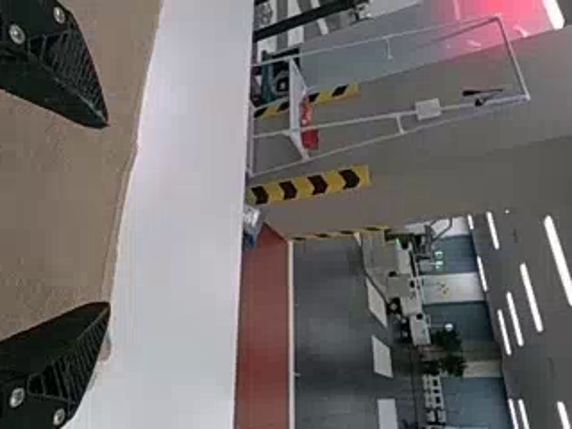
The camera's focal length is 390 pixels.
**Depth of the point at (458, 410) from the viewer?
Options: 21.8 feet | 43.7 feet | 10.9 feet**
43.7 feet

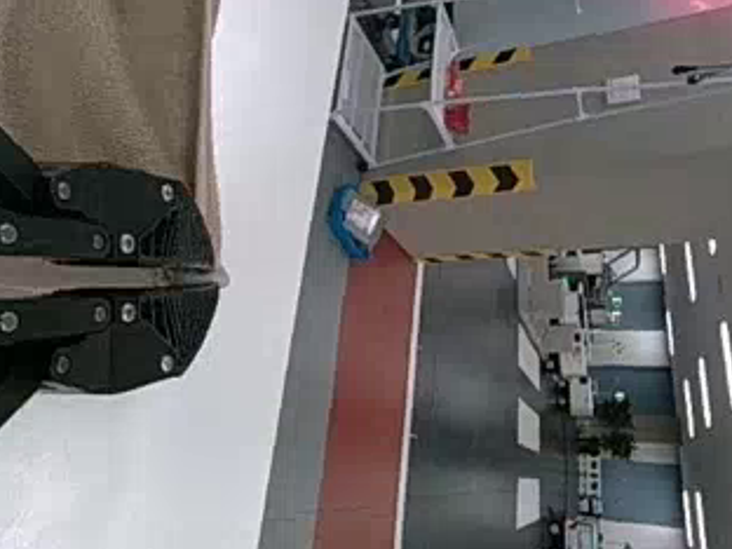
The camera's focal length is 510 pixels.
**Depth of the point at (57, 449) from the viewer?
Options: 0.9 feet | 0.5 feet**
0.9 feet

